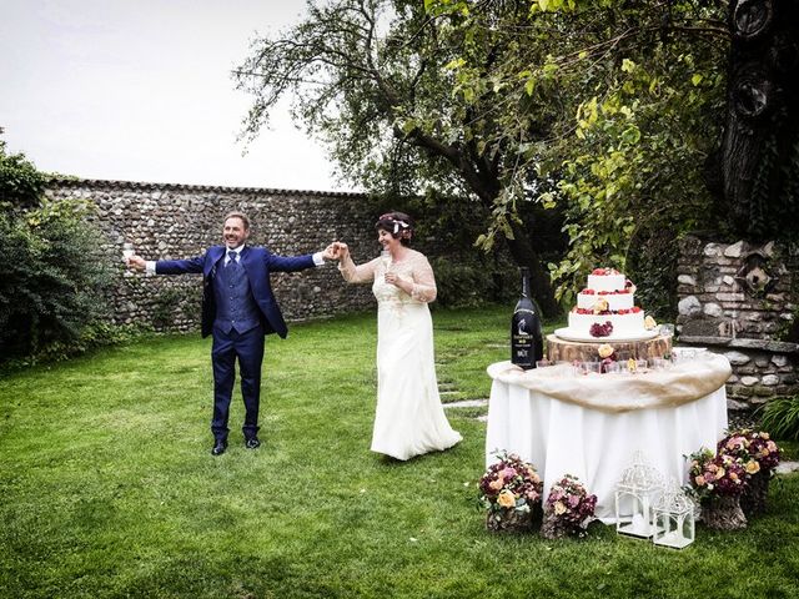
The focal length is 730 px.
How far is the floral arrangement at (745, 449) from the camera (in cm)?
423.8
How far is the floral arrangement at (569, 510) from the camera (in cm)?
396.9
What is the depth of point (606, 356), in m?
4.094
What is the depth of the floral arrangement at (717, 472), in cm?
398.0
